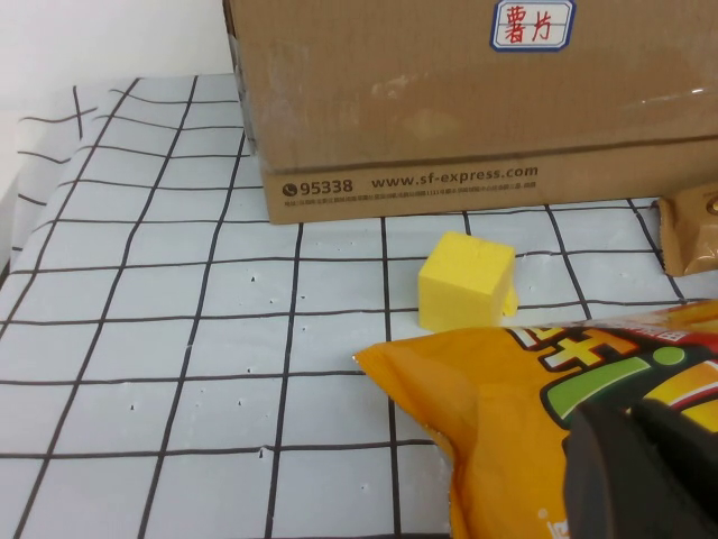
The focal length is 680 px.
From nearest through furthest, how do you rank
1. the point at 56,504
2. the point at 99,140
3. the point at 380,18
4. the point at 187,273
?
1. the point at 56,504
2. the point at 380,18
3. the point at 187,273
4. the point at 99,140

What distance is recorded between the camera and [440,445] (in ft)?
0.811

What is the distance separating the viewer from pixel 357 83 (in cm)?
33.8

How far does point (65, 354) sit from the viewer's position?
33.0 centimetres

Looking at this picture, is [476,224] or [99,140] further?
[99,140]

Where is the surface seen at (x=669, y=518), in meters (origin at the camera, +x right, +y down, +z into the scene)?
(0.035, 0.027, 0.077)

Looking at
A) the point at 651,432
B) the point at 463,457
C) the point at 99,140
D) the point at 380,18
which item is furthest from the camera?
the point at 99,140

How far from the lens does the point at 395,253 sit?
1.239ft

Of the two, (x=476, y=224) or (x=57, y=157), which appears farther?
(x=57, y=157)

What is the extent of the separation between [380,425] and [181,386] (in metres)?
0.094

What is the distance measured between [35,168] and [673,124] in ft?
1.397

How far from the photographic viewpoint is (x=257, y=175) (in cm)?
44.4

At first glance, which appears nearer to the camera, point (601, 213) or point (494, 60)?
point (494, 60)

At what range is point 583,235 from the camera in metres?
0.380

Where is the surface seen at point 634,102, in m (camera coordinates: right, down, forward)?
(0.146, -0.092, 0.356)

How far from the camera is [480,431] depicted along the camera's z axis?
21.8cm

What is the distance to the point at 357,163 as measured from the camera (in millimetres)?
372

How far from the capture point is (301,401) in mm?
301

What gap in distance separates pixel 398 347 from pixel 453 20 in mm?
159

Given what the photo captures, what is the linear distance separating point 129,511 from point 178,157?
269mm

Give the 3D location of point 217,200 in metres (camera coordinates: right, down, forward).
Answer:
(-0.087, -0.049, 0.425)

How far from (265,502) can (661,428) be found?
0.195 metres

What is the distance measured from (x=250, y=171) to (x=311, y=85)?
0.409 ft
